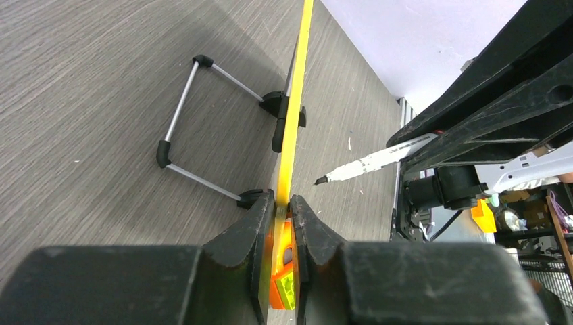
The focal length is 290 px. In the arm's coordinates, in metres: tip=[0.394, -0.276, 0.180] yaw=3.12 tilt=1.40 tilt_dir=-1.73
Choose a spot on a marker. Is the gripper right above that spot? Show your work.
Marker: at (371, 164)
Where the gripper would land: (167, 248)
Offset right in the picture ≈ 0.040 m
Offset up in the picture ≈ 0.021 m
Picture right, in the arm's axes = (cos(yaw), sin(yaw)) = (cos(3.12), sin(3.12)) = (-1.000, 0.022)
Picture up, in the arm's axes = (-sin(yaw), cos(yaw)) = (-0.022, -1.000)
Move = offset right * picture right + offset up * picture up = 0.040 * (-1.000, 0.022) + 0.021 * (-0.022, -1.000) = (-0.040, -0.020) m
Target = tip + move = (0.394, -0.276) + (-0.040, -0.020) = (0.354, -0.296) m
Length of the move = sqrt((-0.040)^2 + (-0.020)^2) = 0.045 m
Lined up (within 0.02 m)? 0.045 >= 0.02, so no
